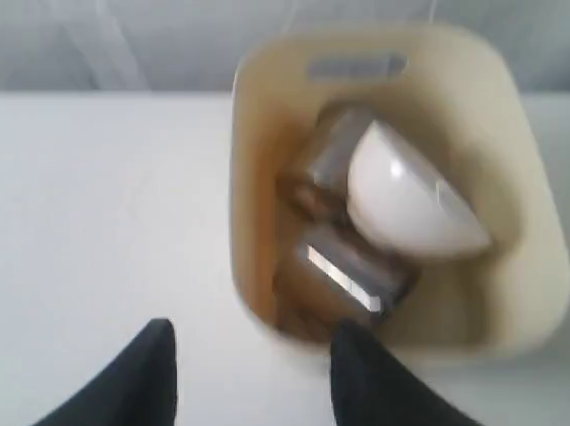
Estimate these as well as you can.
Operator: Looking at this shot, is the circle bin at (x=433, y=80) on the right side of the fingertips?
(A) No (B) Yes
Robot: B
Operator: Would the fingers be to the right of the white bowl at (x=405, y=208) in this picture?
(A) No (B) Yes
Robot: A
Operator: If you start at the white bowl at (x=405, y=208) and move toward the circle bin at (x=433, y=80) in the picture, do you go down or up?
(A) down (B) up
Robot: B
